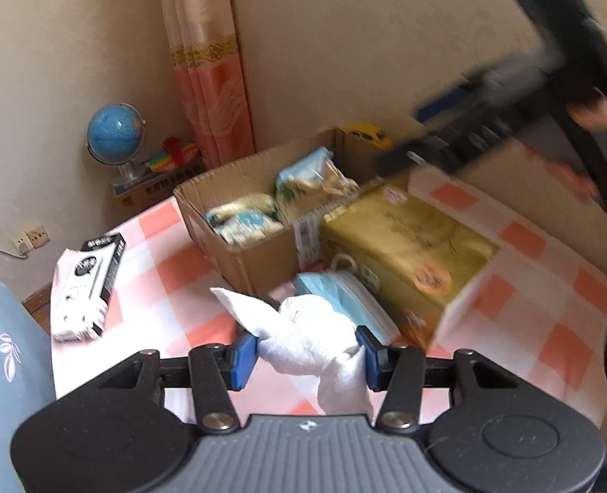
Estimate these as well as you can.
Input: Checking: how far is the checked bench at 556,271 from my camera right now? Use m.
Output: Roughly 0.257 m from the viewpoint.
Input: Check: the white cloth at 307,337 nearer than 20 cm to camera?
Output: Yes.
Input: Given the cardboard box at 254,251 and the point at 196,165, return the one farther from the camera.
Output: Farther: the point at 196,165
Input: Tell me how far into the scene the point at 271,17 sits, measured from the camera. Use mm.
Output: About 555 mm from the camera.
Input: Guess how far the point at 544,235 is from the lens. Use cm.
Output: That's 30.2 cm.
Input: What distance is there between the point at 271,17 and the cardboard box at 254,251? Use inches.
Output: Looks like 24.6 in.
